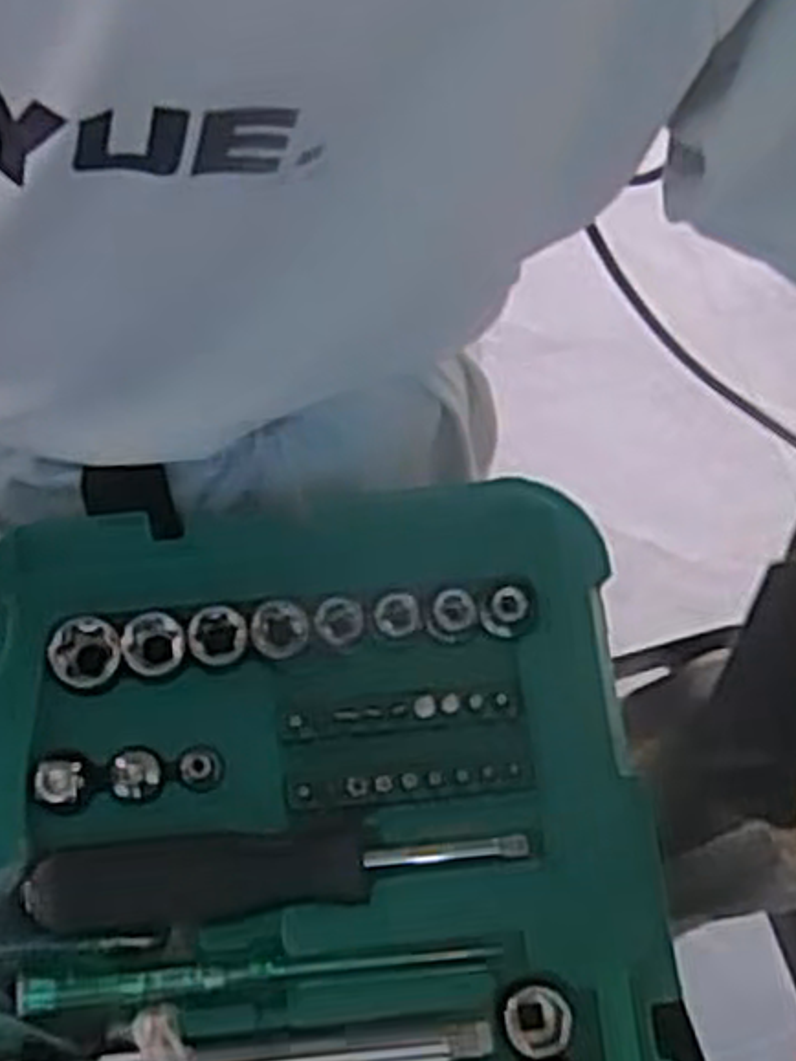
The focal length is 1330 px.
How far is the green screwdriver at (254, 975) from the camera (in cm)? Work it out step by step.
Edges: (15, 999), (499, 950)
True span across the line of sight ≈ 14.3 cm
Span in the image = √((499 - 15)² + (999 - 950)²) = 486 px
Distance from the camera = focal length · true span / span in the image = 1330 · 14.3 / 486 = 39.1 cm
